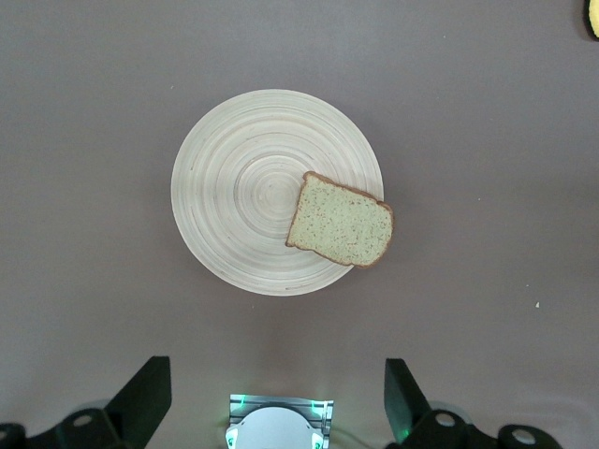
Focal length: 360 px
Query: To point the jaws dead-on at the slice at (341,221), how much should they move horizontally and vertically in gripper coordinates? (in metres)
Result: 0.064 meters right; 0.042 meters up
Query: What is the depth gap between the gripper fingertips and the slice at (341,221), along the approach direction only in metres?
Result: 0.352 meters
